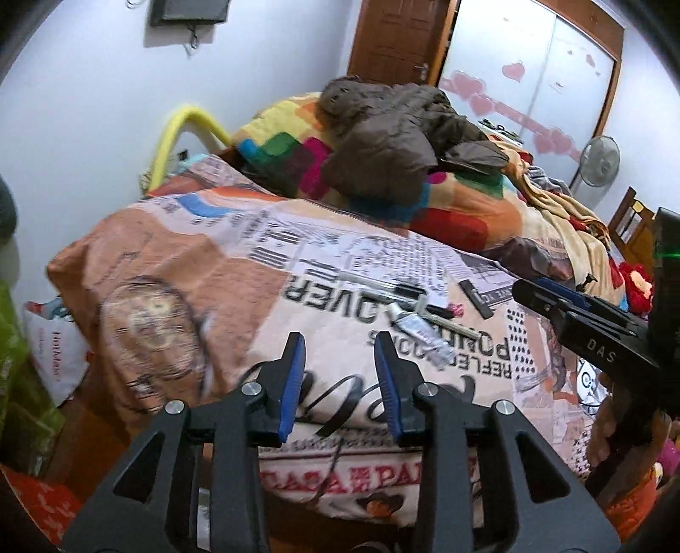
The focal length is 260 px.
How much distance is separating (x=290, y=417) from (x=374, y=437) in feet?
0.688

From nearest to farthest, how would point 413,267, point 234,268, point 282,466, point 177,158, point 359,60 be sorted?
1. point 282,466
2. point 234,268
3. point 413,267
4. point 177,158
5. point 359,60

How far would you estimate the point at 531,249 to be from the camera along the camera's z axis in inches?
18.13

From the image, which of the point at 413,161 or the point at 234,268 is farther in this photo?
the point at 413,161

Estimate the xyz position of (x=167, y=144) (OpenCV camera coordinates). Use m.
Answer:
(-0.760, -0.567, 0.850)

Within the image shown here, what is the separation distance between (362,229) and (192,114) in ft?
3.635

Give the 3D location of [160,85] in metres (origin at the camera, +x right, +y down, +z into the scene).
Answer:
(-0.768, -0.803, 0.677)

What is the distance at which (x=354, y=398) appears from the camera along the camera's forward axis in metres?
0.245

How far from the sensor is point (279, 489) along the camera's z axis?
0.221m

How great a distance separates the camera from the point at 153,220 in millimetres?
325

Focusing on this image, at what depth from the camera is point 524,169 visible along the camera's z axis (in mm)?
603

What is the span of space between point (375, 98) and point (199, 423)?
634 mm

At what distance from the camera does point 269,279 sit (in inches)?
13.22

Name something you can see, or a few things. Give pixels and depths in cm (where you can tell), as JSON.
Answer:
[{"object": "brown jacket", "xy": [383, 141], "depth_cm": 40.6}, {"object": "dark pen", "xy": [408, 294], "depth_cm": 35.0}, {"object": "flat black bar", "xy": [476, 300], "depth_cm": 36.5}, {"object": "red flowered box", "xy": [43, 498]}, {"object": "white plastic bag", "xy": [55, 353]}, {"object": "patchwork blanket", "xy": [459, 221], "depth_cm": 50.9}]

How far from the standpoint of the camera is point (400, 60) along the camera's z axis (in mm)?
1923

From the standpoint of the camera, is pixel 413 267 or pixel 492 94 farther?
pixel 492 94

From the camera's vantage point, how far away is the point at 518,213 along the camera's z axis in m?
0.497

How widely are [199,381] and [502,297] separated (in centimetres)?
46.4
